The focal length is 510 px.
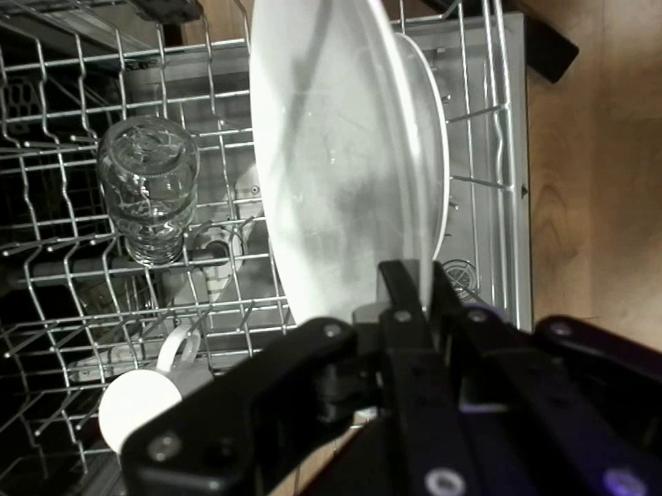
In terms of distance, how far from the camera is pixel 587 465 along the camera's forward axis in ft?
0.240

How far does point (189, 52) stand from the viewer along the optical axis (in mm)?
513

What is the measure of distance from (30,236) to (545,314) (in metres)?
1.018

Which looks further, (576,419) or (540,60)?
(540,60)

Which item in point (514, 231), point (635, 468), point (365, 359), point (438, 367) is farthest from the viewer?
point (514, 231)

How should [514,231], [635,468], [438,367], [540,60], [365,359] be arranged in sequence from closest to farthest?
[635,468] < [438,367] < [365,359] < [514,231] < [540,60]

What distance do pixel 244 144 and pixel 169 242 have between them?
131 millimetres

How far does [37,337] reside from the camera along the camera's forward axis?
54.2cm

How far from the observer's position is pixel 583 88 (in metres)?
1.051

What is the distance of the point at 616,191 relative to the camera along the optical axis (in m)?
1.085

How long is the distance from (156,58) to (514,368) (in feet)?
1.692

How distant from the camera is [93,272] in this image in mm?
519

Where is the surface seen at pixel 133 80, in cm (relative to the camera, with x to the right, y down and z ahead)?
(-20.8, -17.7, 53.1)

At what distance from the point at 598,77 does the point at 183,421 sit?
1.178m

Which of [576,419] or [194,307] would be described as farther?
[194,307]

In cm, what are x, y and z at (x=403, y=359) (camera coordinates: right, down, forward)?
(1.5, 2.3, 10.2)

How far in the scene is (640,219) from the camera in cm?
109.4

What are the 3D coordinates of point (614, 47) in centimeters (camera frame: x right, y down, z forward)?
(57.2, -40.7, 103.3)

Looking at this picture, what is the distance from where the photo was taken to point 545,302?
1.138m

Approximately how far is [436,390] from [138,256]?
45.4 centimetres

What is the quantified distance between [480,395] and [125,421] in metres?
0.426

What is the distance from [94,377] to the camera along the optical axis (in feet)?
1.915
